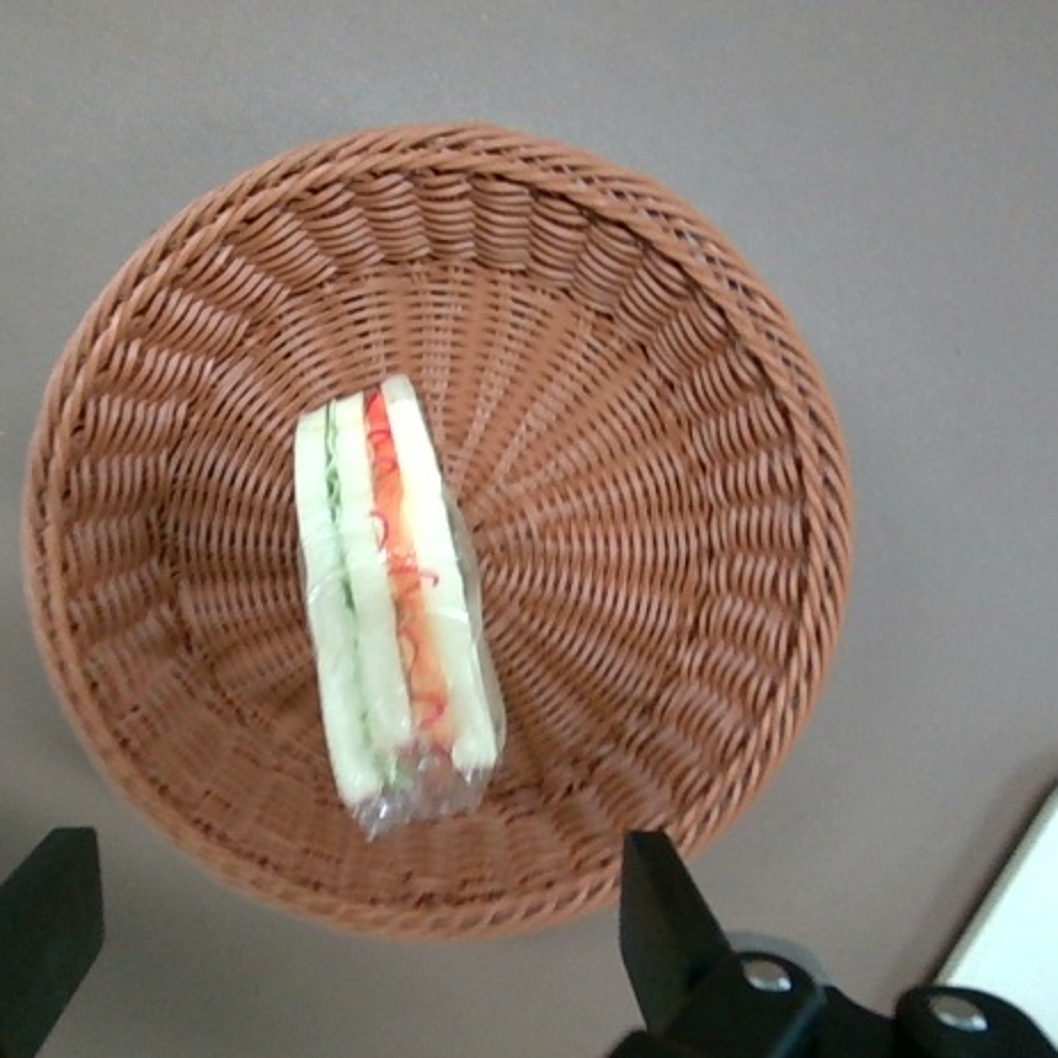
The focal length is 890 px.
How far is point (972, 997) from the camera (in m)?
0.096
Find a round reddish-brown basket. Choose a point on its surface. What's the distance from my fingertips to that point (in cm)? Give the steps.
Where the fingertips would meet: at (367, 844), depth: about 16.3 cm
Round reddish-brown basket: at (656, 526), depth: about 35.1 cm
Forward = object depth - fingertip depth = 35.1 - 16.3 = 18.8 cm
Right of the fingertips: about 10.1 cm
Down from the fingertips: about -6.6 cm
Total distance = sqrt(forward^2 + right^2 + down^2) = sqrt(18.8^2 + 10.1^2 + (-6.6)^2) = 22.3 cm
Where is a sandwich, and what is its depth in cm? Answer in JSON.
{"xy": [394, 604], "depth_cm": 27.4}
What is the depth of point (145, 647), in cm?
35.1
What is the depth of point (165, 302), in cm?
30.7
